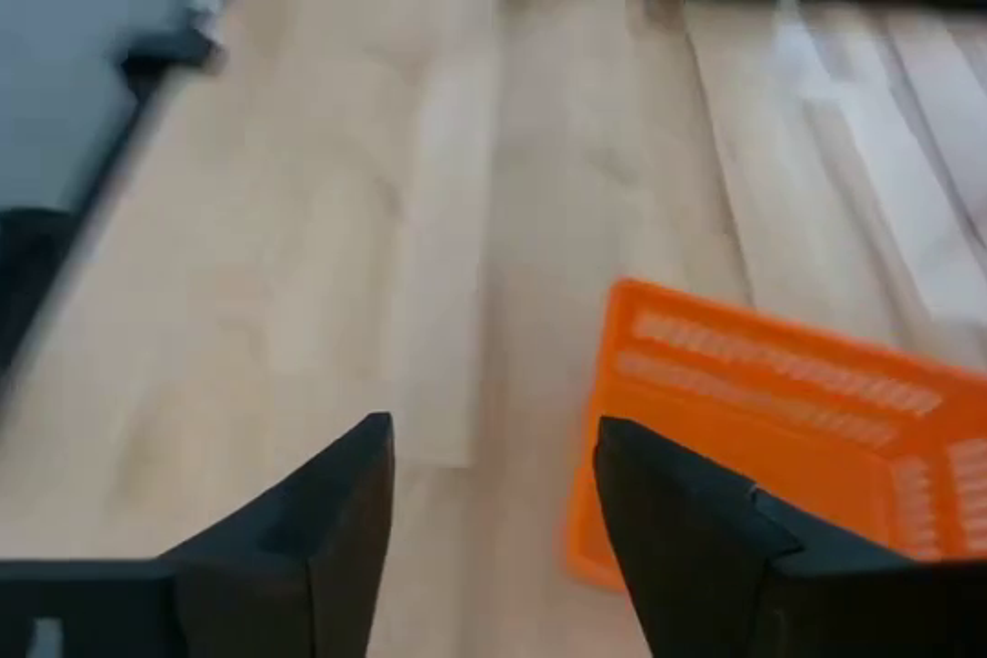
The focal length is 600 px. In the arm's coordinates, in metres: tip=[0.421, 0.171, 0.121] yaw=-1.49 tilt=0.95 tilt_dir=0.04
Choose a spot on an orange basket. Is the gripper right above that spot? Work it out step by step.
Orange basket: at (878, 435)
Going straight down, the gripper lands at: (456, 582)
Gap right in the image ≈ 0.179 m
Gap up in the image ≈ 0.058 m
Image right, in the arm's axes = (cos(yaw), sin(yaw)) = (cos(-1.49), sin(-1.49)) = (0.081, -0.997)
Image up, in the arm's axes = (-sin(yaw), cos(yaw)) = (0.997, 0.081)
Move = gap right × image right + gap up × image up = 0.179 × (0.081, -0.997) + 0.058 × (0.997, 0.081) = (0.072, -0.174) m
Goal = tip + move = (0.421, 0.171) + (0.072, -0.174) = (0.493, -0.003) m
Length of the move = √(0.072² + (-0.174)²) = 0.188 m
Lined up (within 0.02 m)? 0.188 ≥ 0.02, so no
